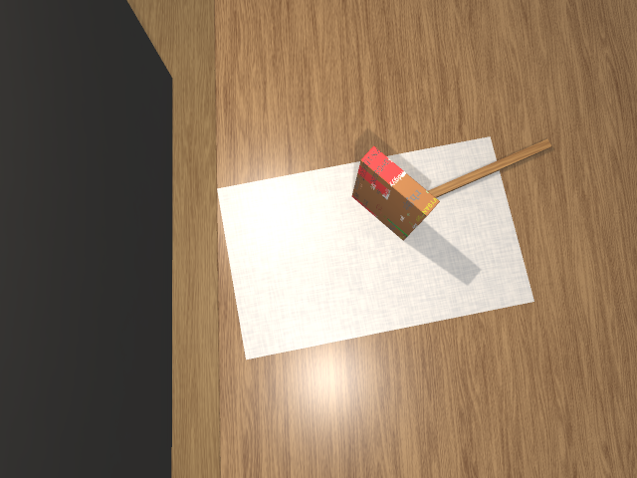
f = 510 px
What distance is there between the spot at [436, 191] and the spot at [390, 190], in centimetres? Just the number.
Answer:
17
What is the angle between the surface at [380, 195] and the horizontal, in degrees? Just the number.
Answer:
90
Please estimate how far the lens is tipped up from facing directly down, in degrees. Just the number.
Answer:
10
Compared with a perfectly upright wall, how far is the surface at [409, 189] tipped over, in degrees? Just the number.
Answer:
90
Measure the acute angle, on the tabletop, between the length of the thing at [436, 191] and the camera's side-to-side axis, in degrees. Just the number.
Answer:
24
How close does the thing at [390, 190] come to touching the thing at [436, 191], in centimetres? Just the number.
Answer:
4
